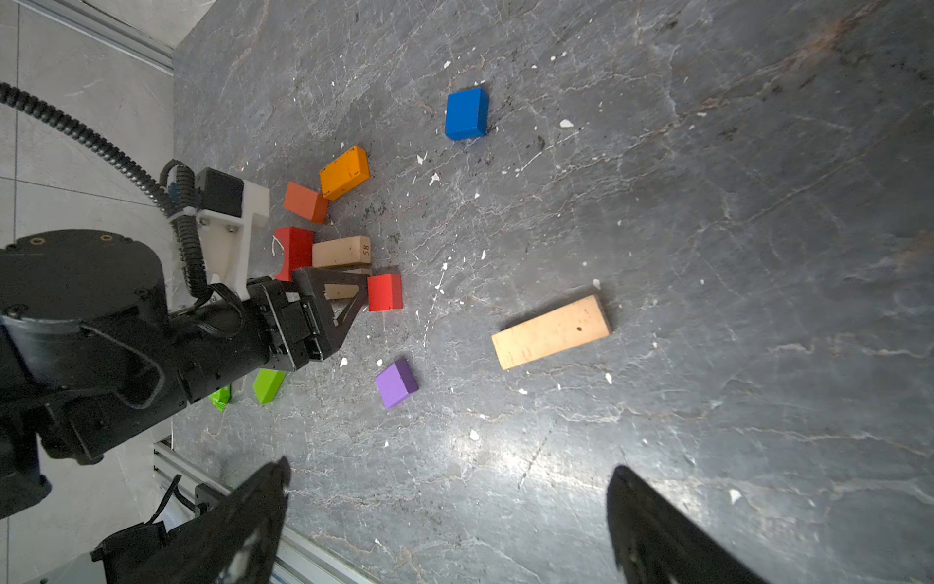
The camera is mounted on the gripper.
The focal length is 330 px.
Q: How wide is the blue cube at pixel (468, 104), for grasping purposes? Reply in plain English.
A: Close to 3.3cm.
Q: what's the real distance the blue cube at pixel (468, 104) to the purple cube at pixel (397, 384)
Reply in plain English.
A: They're about 22.1cm apart.
Q: Would you mind estimating how wide the purple cube at pixel (397, 384) is? Reply in plain English.
A: Roughly 3.3cm.
Q: I'd like to know which is nearer the camera: the blue cube at pixel (468, 104) or the red cube at pixel (384, 286). Reply in plain English.
A: The blue cube is the nearer one.
